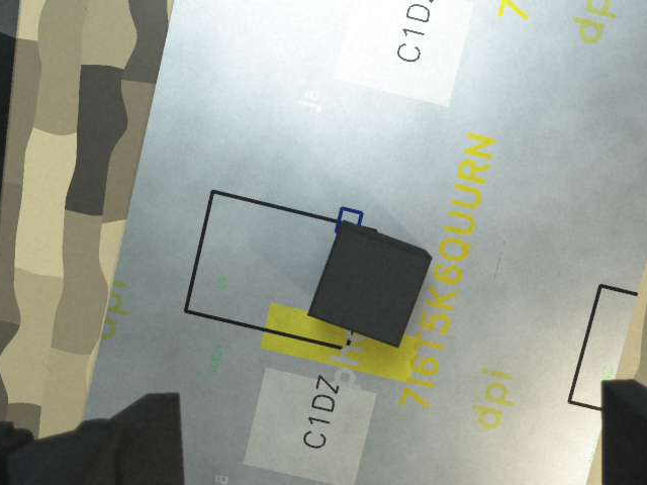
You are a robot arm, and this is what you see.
sideways and up-down fingertip shift to the block at (370,283): 0.007 metres to the left, 0.007 metres up
end effector lateral offset to the point at (357,44): 0.014 metres to the left
tool-frame planar end effector move to the point at (47,109): 0.158 metres to the left, 0.083 metres up
approach-axis distance from the jaw tips to the block at (370,283): 0.159 metres
remaining stroke from the gripper tips to the point at (357,44): 0.201 metres
the point at (47,109) forward distance from tips along the tool axis: 0.199 metres
the point at (357,44) vertical offset from gripper line, gripper frame: 0.113 metres up
